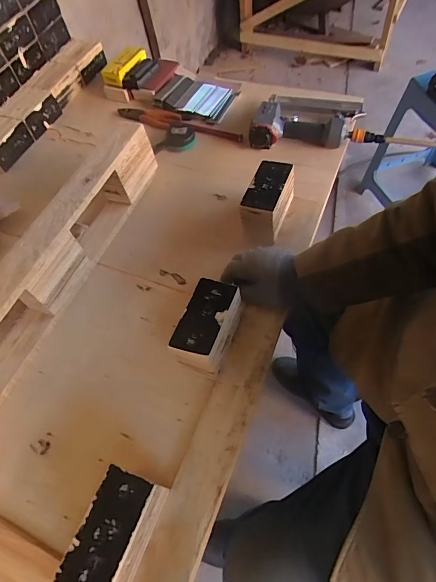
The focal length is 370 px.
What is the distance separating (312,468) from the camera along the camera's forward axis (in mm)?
1013

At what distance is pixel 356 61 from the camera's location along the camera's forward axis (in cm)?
206.1

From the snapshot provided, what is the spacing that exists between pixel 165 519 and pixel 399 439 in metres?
0.30

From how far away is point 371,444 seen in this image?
58.3 cm

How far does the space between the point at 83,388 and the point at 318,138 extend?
69.1 centimetres

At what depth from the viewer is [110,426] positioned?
53.6cm

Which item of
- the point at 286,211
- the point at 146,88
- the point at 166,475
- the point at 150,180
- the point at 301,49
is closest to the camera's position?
the point at 166,475

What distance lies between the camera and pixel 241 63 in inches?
85.40

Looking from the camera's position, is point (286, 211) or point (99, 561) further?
point (286, 211)

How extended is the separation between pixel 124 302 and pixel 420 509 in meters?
0.51

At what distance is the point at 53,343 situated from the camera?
608mm

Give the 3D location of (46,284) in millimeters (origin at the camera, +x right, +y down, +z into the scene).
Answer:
(-273, -10, 587)

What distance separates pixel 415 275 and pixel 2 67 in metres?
0.97

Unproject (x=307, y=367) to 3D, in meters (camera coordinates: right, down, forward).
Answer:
(0.230, 0.196, 0.946)

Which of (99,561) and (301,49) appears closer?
(99,561)

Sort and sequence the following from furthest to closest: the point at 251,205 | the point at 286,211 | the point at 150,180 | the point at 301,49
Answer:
the point at 301,49 > the point at 150,180 > the point at 286,211 > the point at 251,205

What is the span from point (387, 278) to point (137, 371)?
39.8 centimetres

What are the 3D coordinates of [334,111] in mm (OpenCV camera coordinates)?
(265, -408, 842)

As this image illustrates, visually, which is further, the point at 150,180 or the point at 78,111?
the point at 78,111

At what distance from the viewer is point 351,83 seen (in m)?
2.08

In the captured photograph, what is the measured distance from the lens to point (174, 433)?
1.697 ft

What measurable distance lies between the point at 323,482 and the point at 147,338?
351 millimetres

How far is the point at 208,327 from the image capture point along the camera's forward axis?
0.51m
